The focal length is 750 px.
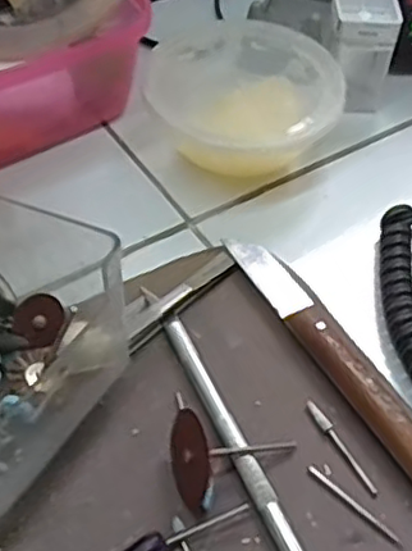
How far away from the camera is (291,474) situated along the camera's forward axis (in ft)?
0.954

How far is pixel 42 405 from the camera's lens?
0.282 metres

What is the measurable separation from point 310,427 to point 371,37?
216 mm

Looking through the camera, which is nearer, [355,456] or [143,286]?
[355,456]

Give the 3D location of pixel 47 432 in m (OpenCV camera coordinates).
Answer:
(-0.058, 0.057, 0.279)

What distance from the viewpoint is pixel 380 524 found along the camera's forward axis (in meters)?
0.280

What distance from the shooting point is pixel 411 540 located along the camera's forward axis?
0.278 metres

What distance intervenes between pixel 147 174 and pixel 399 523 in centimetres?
21.2

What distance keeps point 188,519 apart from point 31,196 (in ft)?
0.634

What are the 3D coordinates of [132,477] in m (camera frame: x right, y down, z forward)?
(-0.028, 0.076, 0.289)

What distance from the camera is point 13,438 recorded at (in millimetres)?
273

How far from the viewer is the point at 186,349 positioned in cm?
31.8

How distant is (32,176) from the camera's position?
1.321 ft

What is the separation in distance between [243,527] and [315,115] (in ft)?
0.674

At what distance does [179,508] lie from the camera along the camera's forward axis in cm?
28.0

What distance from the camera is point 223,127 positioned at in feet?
1.263

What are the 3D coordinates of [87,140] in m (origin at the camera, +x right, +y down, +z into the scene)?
(-0.066, -0.075, 0.418)

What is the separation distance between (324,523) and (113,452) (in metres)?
0.084

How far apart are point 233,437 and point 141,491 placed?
40 mm

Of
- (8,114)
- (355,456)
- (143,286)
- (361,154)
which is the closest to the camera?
(355,456)

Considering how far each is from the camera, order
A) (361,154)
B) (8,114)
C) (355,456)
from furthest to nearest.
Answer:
(361,154), (8,114), (355,456)

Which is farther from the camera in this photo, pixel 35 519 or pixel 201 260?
pixel 201 260

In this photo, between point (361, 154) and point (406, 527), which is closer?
point (406, 527)
